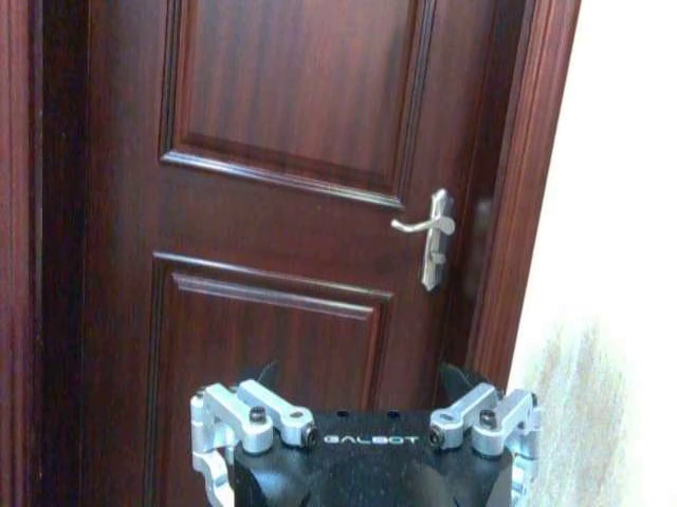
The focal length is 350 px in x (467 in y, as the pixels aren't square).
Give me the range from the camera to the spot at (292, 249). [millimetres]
686 mm.
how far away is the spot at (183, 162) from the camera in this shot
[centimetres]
64 cm.
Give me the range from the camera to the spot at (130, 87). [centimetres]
61 cm.
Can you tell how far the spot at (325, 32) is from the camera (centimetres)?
64 cm.
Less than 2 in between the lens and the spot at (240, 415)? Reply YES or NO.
NO.
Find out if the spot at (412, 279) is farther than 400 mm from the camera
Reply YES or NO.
YES.
